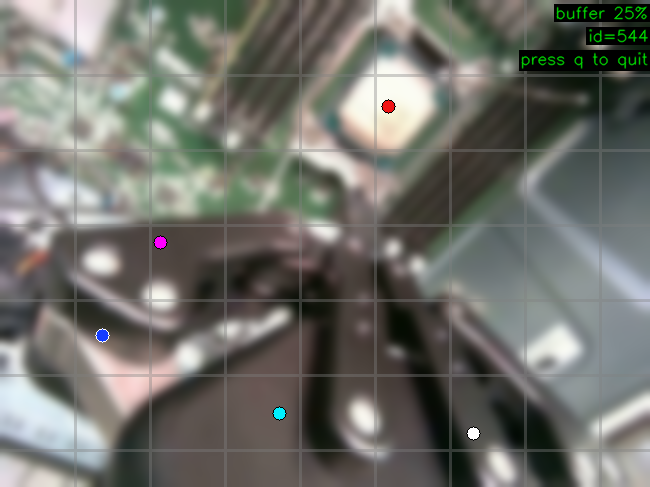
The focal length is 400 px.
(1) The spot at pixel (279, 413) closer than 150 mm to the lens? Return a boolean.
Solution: True
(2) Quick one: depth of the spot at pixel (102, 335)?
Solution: Roughly 66 mm from the viewpoint.
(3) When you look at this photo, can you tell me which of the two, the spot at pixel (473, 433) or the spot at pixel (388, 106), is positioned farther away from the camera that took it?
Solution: Looks like the spot at pixel (388, 106).
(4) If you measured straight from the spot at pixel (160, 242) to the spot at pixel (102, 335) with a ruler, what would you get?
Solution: Just about 22 mm.
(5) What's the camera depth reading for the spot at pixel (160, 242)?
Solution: It's about 81 mm away.
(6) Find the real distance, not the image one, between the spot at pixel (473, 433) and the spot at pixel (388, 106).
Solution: Straight line: 179 mm.
